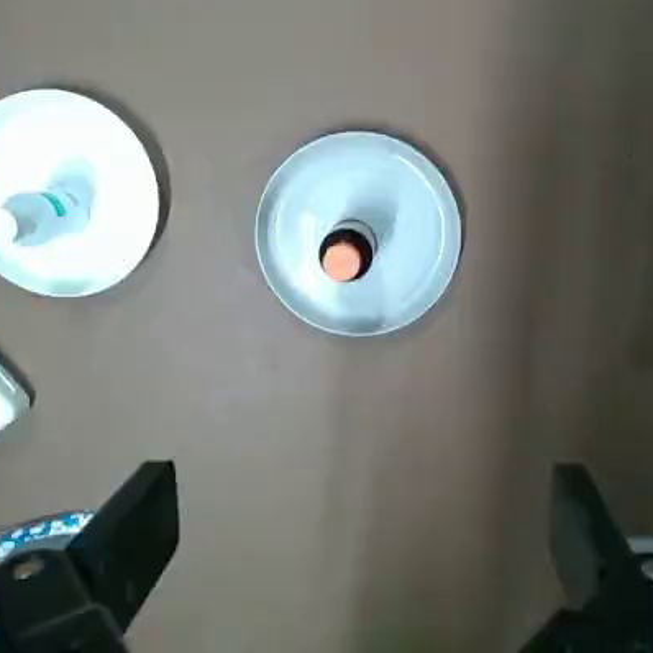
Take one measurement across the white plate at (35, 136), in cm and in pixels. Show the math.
Physical size ≈ 18.5 cm
Opposite edges: (55, 89), (55, 296)
Size in pixels = 296 − 89 = 207 px
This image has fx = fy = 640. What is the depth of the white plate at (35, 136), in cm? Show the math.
Distance from the camera = focal length × physical size / size in pixels = 640 × 18.5 / 207 = 57.2 cm
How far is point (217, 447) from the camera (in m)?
0.629
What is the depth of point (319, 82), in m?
0.563
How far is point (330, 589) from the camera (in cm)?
66.0
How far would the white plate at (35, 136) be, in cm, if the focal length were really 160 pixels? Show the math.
Distance from the camera = focal length × physical size / size in pixels = 160 × 18.5 / 207 = 14.3 cm
